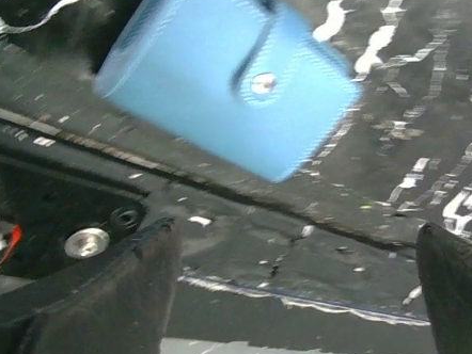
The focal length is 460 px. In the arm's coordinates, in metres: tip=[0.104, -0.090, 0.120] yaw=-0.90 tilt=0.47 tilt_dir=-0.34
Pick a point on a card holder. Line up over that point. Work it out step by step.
Card holder: at (219, 68)
Where the gripper would land: (225, 114)
Offset right in the picture ≈ -0.001 m
Offset up in the picture ≈ 0.023 m
Picture right, in the arm's axes = (cos(yaw), sin(yaw)) = (cos(-0.90), sin(-0.90)) = (0.622, -0.783)
Picture up, in the arm's axes = (-sin(yaw), cos(yaw)) = (0.783, 0.622)
Move = offset right × picture right + offset up × picture up = -0.001 × (0.622, -0.783) + 0.023 × (0.783, 0.622) = (0.017, 0.015) m
New position = tip + move = (0.104, -0.090) + (0.017, 0.015) = (0.121, -0.075) m
Length of the move = √(0.017² + 0.015²) = 0.023 m
Lined up before moving (within 0.02 m)? 0.023 ≥ 0.02, so no
